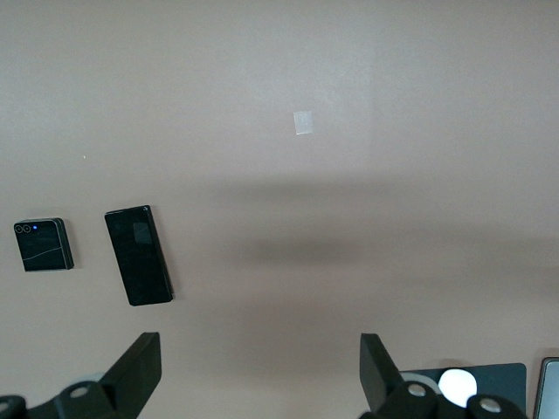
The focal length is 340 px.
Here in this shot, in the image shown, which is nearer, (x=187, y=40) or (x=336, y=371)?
(x=187, y=40)

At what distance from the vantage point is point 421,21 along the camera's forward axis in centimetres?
42.3

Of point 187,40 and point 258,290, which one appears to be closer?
point 187,40

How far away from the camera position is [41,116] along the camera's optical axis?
49.0 centimetres

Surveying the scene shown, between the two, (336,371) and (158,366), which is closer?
(158,366)

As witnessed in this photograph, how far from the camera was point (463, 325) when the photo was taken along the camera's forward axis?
0.52m

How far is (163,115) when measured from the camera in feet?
1.56

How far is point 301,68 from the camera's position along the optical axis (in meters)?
0.45

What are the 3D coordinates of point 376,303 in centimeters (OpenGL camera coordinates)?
(14.4, -13.8, -51.7)

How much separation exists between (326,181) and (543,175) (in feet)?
0.96

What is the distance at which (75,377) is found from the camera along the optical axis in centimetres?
59.5

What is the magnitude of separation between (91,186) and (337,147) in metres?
0.37

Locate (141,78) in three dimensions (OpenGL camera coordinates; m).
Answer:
(-0.194, 0.187, -0.466)

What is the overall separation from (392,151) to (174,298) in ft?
1.32

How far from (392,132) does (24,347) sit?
2.315ft

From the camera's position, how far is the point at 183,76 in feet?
1.51

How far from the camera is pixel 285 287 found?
0.52m
